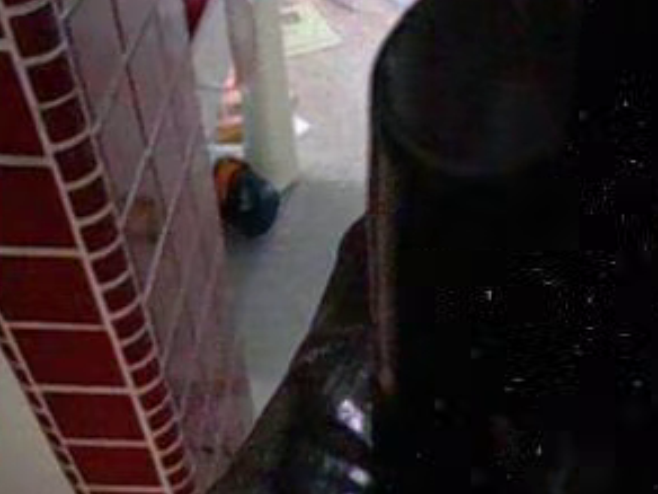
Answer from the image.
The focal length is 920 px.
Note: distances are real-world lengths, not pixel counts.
Distance, the point at (183, 298) to the point at (100, 68)? Answer in a sentence.
=> That's roughly 0.171 meters.
How much distance separates the camera from the point at (50, 330)? Tell me briefly.
=> Somewhere near 0.431 meters.
I'm trying to figure out how much farther back the point at (260, 111) is than the point at (183, 298). Any idea? Tell me briefly.
=> About 0.552 meters.
How much deeper does the point at (174, 323) sit in the image than the point at (93, 296)? Tell me briefly.
=> Close to 0.084 meters.
Tell me the distance between the camera and the point at (170, 303). Tell me briefly.
=> 0.483 meters or so.
